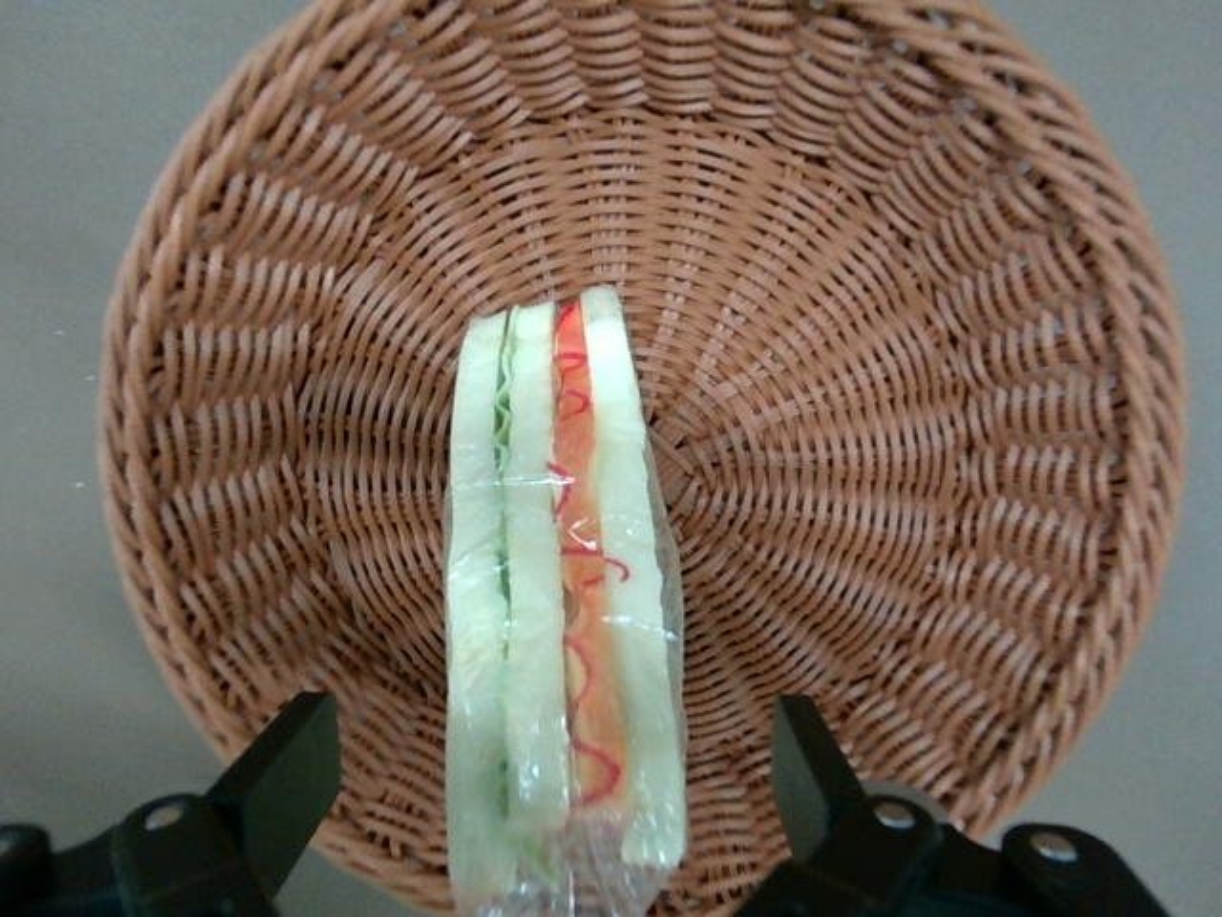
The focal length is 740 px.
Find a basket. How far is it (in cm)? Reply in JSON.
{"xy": [917, 365], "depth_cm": 23.0}
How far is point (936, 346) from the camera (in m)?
0.234
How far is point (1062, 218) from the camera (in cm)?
18.5
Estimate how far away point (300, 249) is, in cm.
21.6
